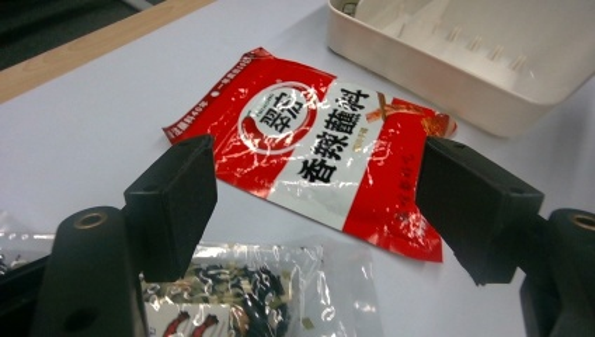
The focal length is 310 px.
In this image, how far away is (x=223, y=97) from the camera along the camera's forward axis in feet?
0.91

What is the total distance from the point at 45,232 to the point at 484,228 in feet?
0.77

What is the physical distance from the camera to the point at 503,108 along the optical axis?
251 millimetres

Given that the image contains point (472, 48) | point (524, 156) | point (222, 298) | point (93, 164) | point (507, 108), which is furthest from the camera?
point (472, 48)

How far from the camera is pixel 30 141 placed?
23.5 centimetres

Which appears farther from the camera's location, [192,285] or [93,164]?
[93,164]

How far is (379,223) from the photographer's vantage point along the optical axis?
210 millimetres

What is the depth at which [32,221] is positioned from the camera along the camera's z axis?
198 mm

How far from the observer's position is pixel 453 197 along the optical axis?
3.48 inches

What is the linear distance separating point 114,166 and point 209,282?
0.403 feet

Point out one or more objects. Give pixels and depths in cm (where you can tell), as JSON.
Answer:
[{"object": "red packet", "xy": [316, 141], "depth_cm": 25.0}, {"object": "clear bag", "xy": [267, 288]}]

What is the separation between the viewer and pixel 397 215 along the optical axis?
0.21m

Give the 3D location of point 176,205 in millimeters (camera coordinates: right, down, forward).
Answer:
(-31, 9, 77)

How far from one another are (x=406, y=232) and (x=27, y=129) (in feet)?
0.98

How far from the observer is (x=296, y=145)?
248mm

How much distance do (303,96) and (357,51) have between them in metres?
0.08

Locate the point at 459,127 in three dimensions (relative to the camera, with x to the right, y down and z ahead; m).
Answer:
(0.153, -0.039, 0.286)

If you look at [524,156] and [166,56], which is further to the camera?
[166,56]
